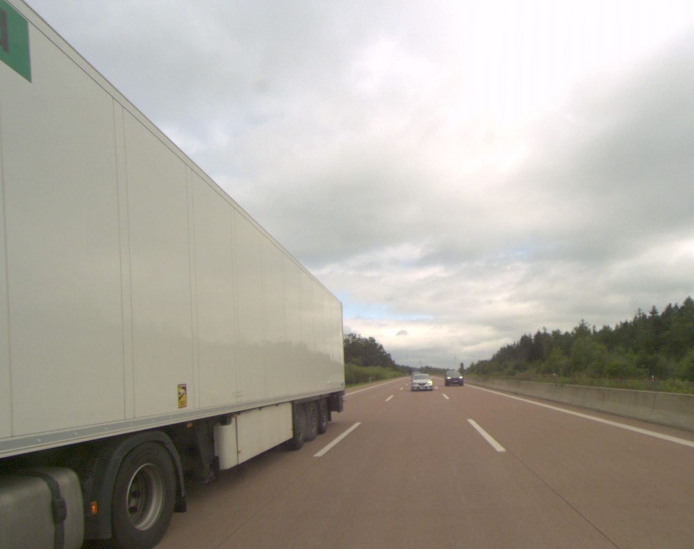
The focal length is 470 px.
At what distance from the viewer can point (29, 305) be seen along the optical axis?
336cm

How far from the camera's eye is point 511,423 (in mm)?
12745

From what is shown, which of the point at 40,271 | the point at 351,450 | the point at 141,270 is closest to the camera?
the point at 40,271

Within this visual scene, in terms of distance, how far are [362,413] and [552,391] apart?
371 inches

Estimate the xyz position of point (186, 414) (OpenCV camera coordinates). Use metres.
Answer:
(-1.65, 1.48, 5.05)

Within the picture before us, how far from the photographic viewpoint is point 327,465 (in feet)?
27.3

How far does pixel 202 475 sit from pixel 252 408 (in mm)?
1258

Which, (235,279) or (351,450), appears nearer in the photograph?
(235,279)

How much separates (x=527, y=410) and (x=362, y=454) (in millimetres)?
9722

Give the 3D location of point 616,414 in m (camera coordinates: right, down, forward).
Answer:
(8.39, 4.20, 13.00)

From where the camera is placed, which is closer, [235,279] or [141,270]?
[141,270]

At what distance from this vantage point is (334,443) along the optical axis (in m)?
10.9

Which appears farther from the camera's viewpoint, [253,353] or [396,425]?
[396,425]

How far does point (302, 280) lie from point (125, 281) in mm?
6297

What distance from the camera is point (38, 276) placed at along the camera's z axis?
11.4 feet

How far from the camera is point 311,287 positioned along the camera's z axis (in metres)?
11.5

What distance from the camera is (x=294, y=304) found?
32.0 ft

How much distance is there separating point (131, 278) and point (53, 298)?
36.7 inches

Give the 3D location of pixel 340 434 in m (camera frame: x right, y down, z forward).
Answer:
(-0.16, 4.39, 12.65)

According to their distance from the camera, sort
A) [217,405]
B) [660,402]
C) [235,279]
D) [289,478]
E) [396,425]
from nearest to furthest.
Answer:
[217,405] < [235,279] < [289,478] < [660,402] < [396,425]

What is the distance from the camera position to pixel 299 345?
9767 mm

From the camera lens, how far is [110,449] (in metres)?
3.88

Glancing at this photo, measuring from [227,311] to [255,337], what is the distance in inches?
41.4
